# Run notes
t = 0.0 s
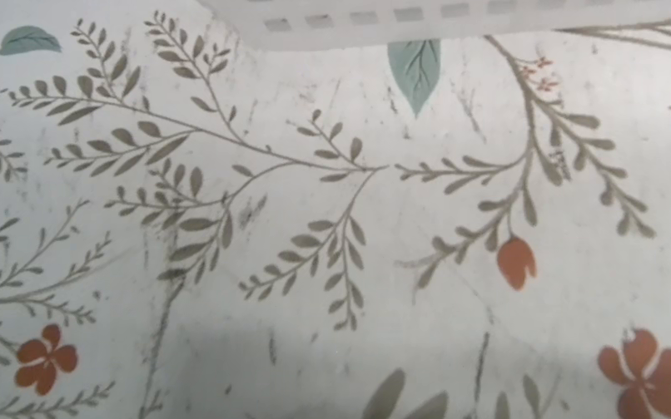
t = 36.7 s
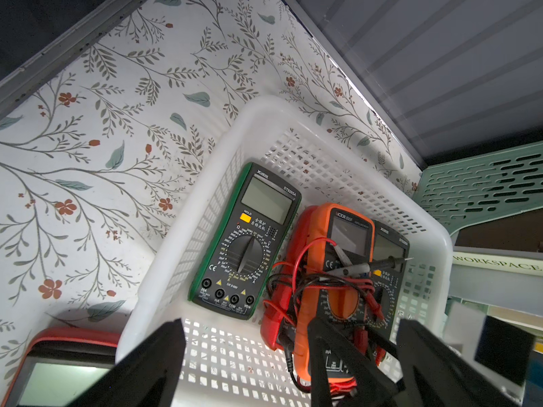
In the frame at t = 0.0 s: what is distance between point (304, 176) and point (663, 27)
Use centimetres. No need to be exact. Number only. 10
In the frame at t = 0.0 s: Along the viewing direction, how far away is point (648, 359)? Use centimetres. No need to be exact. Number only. 11
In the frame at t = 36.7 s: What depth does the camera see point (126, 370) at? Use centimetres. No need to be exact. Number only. 7
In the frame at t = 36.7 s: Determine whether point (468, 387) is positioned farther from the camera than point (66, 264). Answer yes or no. no
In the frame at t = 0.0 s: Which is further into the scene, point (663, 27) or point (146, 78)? point (146, 78)
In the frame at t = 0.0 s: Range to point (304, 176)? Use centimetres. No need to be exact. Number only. 14
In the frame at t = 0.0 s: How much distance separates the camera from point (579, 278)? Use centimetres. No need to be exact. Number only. 11
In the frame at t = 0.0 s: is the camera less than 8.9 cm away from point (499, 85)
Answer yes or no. no
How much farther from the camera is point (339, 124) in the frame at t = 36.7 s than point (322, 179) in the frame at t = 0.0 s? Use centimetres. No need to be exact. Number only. 25
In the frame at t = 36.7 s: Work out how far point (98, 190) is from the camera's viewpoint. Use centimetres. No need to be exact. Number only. 26
